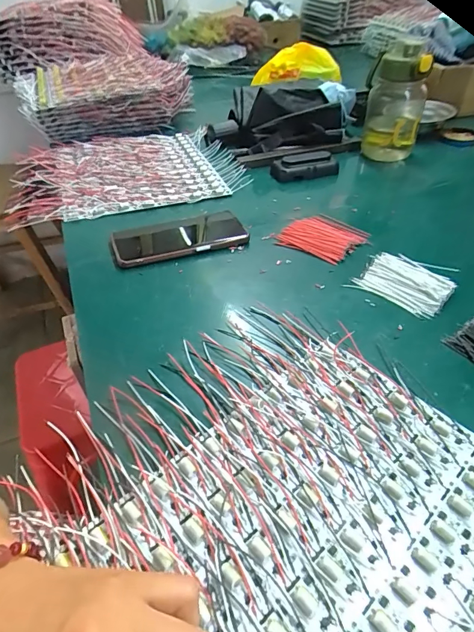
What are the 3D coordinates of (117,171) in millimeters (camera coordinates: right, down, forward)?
(-192, -232, 640)

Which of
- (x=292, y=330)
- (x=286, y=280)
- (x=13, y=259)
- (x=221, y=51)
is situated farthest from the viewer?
(x=13, y=259)

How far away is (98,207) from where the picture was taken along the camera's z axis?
0.565 m

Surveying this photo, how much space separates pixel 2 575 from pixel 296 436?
0.191 metres

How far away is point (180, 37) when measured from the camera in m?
1.176

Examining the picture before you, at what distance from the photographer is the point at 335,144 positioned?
0.680 meters

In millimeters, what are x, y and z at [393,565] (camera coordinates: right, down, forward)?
(92, 147, 235)

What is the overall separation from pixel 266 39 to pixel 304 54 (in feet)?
1.401

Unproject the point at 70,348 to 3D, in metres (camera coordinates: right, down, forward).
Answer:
(-0.183, 0.035, 0.439)

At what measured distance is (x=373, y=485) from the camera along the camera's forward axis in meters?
0.269

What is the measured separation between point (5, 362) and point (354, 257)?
1.322m

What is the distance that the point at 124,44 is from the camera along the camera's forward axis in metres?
1.049

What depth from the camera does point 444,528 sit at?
248 mm

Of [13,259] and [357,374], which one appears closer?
[357,374]

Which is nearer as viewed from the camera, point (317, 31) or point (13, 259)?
point (317, 31)

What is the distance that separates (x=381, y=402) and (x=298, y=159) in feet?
1.456

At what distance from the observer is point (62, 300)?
4.057 ft

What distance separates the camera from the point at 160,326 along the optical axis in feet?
1.292

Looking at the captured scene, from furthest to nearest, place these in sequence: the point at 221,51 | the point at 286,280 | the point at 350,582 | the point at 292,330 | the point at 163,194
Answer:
the point at 221,51 → the point at 163,194 → the point at 286,280 → the point at 292,330 → the point at 350,582

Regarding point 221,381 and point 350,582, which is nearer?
point 350,582

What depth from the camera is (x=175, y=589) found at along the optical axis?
0.188 meters

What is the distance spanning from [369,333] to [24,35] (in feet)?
3.744

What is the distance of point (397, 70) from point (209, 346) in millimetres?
512
